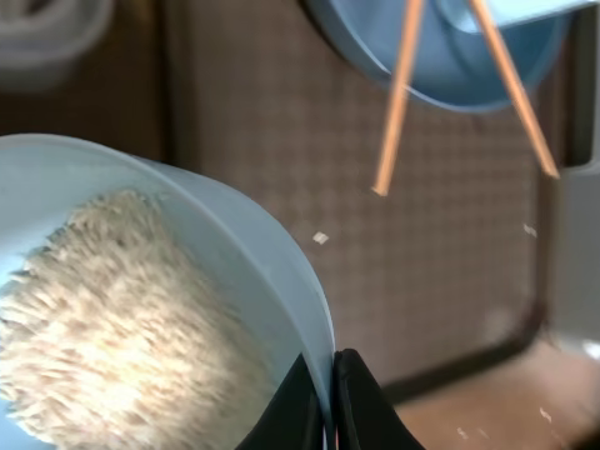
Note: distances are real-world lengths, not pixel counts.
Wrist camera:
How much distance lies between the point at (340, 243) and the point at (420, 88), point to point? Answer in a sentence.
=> Taking depth into account, the point at (340, 243) and the point at (420, 88) are 111 millimeters apart.
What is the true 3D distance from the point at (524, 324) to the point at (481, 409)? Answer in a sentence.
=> The vector from the point at (524, 324) to the point at (481, 409) has a length of 80 millimeters.
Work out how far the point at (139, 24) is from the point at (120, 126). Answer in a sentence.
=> The 3D distance between the point at (139, 24) and the point at (120, 126) comes to 49 millimeters.
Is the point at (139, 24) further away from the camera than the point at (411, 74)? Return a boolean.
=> False
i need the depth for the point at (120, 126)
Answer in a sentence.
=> Relative to the camera, the point at (120, 126) sits at a depth of 193 millimeters.
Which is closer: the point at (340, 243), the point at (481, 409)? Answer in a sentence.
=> The nearer to the camera, of the point at (340, 243) and the point at (481, 409), is the point at (340, 243).
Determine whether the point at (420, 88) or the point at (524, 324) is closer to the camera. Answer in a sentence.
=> Of the point at (524, 324) and the point at (420, 88), the one nearer the lens is the point at (420, 88).
